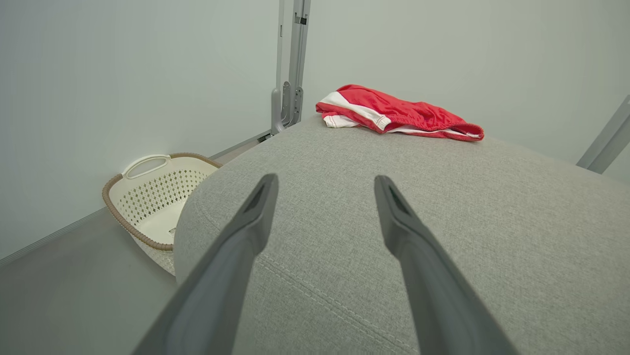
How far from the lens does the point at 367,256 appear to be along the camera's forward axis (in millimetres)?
223

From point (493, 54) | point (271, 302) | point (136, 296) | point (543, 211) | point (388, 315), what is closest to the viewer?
point (388, 315)

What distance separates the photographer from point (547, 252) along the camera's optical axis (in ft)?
0.76

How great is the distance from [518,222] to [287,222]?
10.15 inches

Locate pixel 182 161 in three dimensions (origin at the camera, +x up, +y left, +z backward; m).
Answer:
(0.022, 0.369, -0.662)

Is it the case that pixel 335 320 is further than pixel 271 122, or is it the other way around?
pixel 271 122

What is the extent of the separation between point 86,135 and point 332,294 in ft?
1.94

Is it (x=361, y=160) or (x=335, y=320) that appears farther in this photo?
(x=361, y=160)

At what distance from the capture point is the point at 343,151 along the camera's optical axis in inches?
13.98

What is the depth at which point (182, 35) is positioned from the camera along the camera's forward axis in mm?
562

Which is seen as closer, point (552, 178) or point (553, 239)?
point (553, 239)

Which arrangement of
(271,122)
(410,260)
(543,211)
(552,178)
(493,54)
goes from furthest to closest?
(271,122) > (493,54) > (552,178) > (543,211) > (410,260)

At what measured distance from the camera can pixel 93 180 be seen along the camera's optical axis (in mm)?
523

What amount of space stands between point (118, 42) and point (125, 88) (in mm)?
93

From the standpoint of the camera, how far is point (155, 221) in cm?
65.3

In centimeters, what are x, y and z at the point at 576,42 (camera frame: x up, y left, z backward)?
(31.8, -65.5, -55.6)

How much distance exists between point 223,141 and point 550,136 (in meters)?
1.00

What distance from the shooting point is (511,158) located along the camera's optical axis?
15.33 inches

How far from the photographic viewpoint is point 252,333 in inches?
8.91

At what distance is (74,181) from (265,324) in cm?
55.7

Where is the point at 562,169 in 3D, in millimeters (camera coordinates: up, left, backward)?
(0, -413, -380)

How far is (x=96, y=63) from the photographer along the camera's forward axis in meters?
0.45

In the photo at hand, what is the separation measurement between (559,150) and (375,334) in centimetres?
83.9
